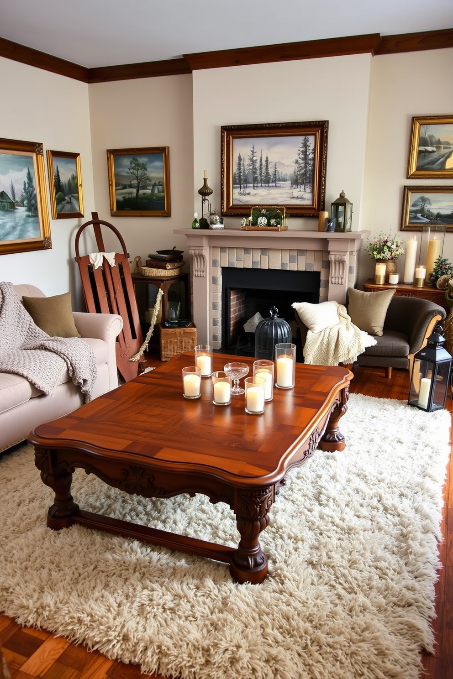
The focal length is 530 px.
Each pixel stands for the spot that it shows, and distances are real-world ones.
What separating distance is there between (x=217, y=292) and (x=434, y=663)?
3.67 meters

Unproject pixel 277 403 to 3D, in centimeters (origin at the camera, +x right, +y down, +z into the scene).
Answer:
(24, 30, 248)

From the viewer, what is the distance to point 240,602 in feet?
6.04

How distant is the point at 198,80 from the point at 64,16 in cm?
130

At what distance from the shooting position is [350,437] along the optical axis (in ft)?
10.4

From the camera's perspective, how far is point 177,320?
15.8 feet

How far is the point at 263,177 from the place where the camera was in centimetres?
464

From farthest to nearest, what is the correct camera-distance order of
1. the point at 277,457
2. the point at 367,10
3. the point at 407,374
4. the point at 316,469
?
1. the point at 407,374
2. the point at 367,10
3. the point at 316,469
4. the point at 277,457

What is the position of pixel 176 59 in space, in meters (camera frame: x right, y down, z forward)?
(-0.44, -2.49, 4.73)

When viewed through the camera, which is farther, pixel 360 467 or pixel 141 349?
pixel 141 349

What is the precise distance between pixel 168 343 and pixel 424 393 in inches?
86.4

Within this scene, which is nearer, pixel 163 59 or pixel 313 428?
pixel 313 428

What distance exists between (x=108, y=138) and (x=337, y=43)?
2.34m

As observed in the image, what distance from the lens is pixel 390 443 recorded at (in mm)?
3102

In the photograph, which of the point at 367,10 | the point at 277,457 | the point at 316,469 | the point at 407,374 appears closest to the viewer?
the point at 277,457

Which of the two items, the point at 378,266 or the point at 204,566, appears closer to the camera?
the point at 204,566

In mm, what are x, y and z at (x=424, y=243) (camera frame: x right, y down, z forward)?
(1659, -803, 4480)

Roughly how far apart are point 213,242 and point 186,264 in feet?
1.81

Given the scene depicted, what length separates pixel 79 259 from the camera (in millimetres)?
4633

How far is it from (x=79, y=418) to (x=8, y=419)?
0.72 m

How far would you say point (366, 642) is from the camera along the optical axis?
170cm

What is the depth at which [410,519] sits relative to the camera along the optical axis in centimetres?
233

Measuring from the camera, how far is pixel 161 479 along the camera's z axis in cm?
200
